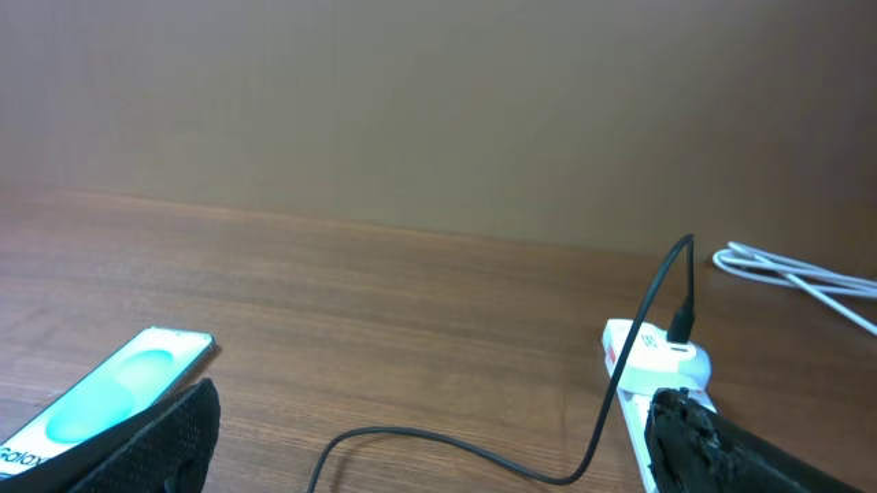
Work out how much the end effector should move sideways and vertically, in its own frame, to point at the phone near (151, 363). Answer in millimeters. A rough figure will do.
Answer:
226 mm to the left, 160 mm down
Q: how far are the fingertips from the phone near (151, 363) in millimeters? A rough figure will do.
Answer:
345 mm
